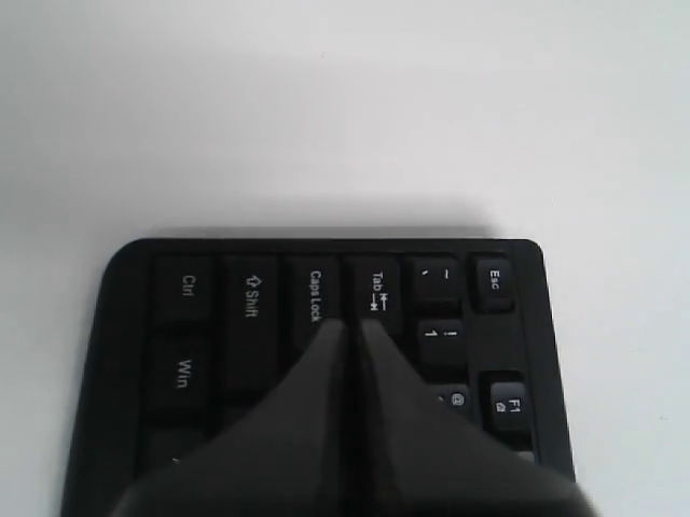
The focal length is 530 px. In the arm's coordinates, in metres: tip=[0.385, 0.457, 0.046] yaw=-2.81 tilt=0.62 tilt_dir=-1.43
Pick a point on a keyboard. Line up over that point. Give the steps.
Keyboard: pixel (205, 320)
Where the gripper would land: (322, 382)
Error right in the image ≈ -0.037 m
Error up in the image ≈ 0.017 m
Image right, in the arm's axes = (cos(yaw), sin(yaw)) = (cos(-2.81), sin(-2.81)) = (-0.946, -0.326)
Image up, in the arm's axes = (-sin(yaw), cos(yaw)) = (0.326, -0.946)
Move = error right · image right + error up · image up = -0.037 · (-0.946, -0.326) + 0.017 · (0.326, -0.946) = (0.041, -0.004) m
Goal = tip + move = (0.385, 0.457) + (0.041, -0.004) = (0.426, 0.453) m
Distance to move = √(0.041² + (-0.004)²) = 0.041 m
Lined up already (within 0.02 m)? 0.041 ≥ 0.02, so no
